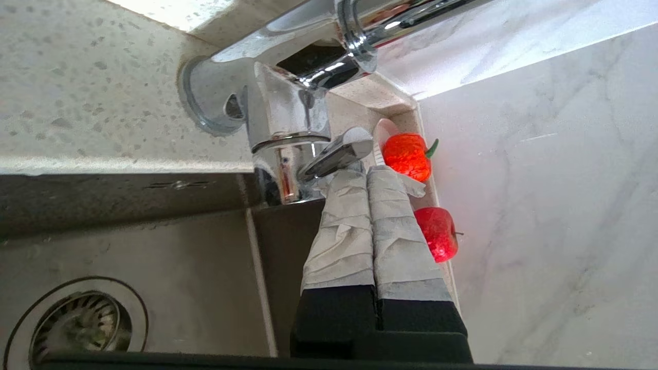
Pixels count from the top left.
the surface at (487,100) depth: 49.6 centimeters.
foreground pick, the surface at (158,53) vs the surface at (49,144): The surface at (49,144).
the surface at (487,100) → the surface at (183,96) length: 44.5 centimeters.
the surface at (563,203) camera distance: 44.8 centimeters.
viewer distance to the surface at (510,354): 48.0 centimeters.
